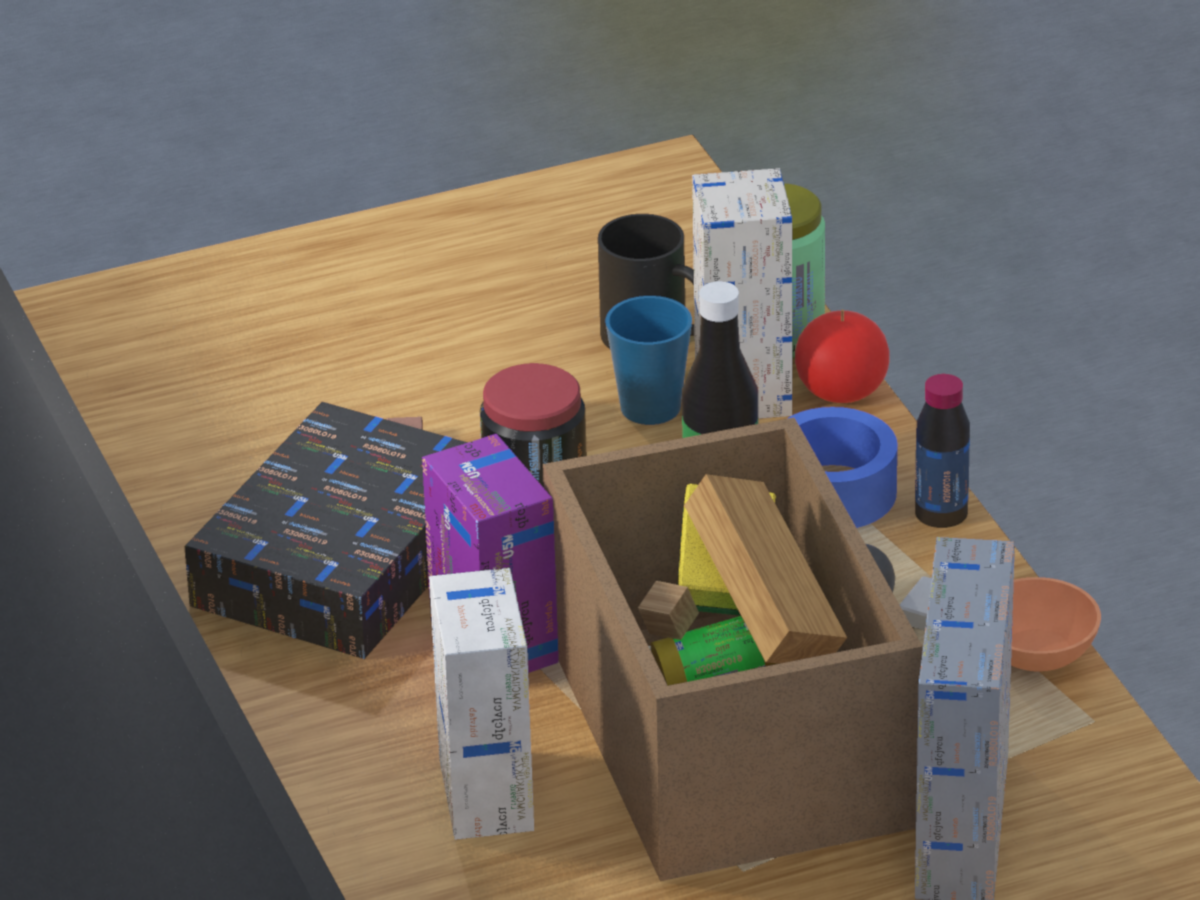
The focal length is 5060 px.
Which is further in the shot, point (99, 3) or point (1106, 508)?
point (99, 3)

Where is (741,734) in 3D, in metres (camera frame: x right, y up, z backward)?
(0.102, -0.205, -3.642)

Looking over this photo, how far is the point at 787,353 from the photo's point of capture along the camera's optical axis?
13.574ft

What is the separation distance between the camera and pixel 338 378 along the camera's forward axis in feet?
13.892

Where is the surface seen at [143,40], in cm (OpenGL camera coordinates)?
(-54.2, 48.6, -601.2)

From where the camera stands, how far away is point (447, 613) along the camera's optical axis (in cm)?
368.2

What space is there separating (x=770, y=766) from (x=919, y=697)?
152 mm

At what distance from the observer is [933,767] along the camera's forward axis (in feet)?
11.822

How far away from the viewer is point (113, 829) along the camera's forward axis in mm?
3916

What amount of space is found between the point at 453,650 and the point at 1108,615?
5.064 ft

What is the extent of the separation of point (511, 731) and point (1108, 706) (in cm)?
48.0

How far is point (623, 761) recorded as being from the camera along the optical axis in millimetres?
3749

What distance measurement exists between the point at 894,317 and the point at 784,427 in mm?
1647

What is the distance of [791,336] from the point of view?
4.128 meters

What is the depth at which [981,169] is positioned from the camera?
18.830 feet

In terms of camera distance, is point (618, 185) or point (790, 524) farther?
point (618, 185)

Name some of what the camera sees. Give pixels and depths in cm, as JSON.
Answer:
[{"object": "box", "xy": [755, 266], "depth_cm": 408.5}, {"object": "cup", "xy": [649, 356], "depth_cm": 411.9}]

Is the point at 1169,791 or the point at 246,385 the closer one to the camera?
the point at 1169,791
